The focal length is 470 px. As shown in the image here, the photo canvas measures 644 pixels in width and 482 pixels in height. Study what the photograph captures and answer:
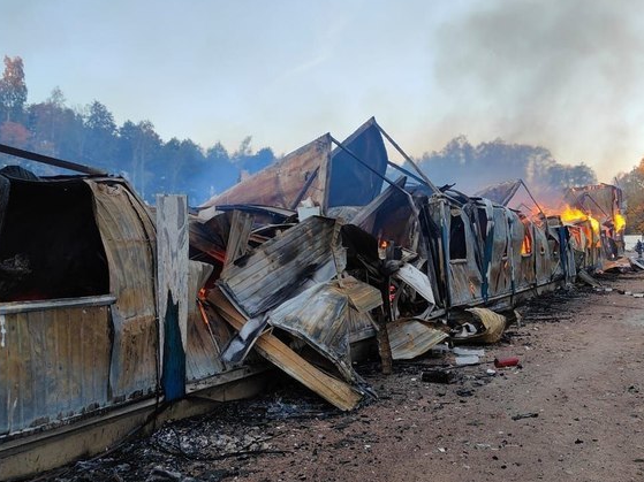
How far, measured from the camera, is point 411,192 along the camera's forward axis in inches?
458

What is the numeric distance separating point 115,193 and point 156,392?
202 centimetres

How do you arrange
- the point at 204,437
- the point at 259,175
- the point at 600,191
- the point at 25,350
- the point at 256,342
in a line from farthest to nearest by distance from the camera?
the point at 600,191 > the point at 259,175 > the point at 256,342 > the point at 204,437 > the point at 25,350

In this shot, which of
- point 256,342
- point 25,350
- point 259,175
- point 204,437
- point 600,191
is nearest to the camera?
point 25,350

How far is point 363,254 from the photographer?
26.6 feet

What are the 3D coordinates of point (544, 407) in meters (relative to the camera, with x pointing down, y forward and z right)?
(1.98, 5.47, 2.64)

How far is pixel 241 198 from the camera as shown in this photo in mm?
11778

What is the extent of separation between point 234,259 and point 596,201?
1402 inches

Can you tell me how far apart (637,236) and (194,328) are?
2469 inches

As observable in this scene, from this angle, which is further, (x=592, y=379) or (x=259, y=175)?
(x=259, y=175)

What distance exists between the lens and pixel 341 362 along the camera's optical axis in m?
5.99

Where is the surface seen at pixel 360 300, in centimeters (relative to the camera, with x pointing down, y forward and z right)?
(87, 688, 57)

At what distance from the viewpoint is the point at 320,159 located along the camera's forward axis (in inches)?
440

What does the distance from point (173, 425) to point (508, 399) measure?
12.9 feet

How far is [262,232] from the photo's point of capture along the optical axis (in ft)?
23.2

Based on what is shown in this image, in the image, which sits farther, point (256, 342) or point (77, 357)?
point (256, 342)

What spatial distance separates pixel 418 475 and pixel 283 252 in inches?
132

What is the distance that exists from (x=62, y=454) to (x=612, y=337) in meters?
9.66

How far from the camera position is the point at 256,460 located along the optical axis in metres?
4.44

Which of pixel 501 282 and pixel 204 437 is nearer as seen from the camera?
pixel 204 437

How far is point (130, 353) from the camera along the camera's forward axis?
4.69 metres

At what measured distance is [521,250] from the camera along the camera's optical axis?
15.3m

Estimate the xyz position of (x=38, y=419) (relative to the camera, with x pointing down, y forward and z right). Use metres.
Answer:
(1.39, 3.98, -2.20)
